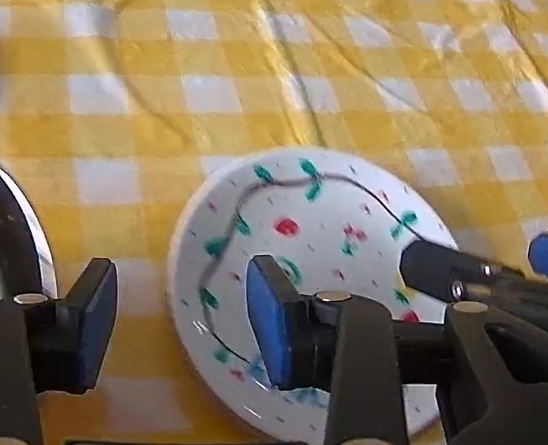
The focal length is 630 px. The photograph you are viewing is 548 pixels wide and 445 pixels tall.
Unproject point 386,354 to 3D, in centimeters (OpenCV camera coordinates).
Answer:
(1.7, 1.9, 8.9)

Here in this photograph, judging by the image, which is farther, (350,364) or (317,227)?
(317,227)

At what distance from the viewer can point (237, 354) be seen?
249 mm

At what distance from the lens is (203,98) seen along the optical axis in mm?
336

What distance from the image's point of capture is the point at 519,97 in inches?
16.88

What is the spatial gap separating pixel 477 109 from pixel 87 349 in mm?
359

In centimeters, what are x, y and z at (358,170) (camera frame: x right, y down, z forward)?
(4.2, -2.5, 31.2)

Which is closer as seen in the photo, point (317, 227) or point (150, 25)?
point (317, 227)

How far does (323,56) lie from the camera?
384 millimetres

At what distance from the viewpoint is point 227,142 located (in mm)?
324

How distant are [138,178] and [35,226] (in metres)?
0.133

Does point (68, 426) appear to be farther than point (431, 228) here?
No

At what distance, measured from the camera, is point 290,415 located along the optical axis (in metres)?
0.243

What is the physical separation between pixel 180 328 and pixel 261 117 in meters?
0.143

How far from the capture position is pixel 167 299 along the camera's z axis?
0.270m

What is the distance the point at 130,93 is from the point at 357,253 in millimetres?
145

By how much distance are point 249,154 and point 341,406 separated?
0.844ft

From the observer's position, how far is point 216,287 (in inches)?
10.33

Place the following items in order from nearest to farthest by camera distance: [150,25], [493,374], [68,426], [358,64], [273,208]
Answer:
1. [493,374]
2. [68,426]
3. [273,208]
4. [150,25]
5. [358,64]

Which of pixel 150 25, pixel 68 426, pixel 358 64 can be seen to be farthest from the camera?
pixel 358 64

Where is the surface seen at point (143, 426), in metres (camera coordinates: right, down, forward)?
(-0.049, 0.083, 0.237)

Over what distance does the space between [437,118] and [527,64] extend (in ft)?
0.423

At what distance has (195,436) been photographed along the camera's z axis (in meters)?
0.242
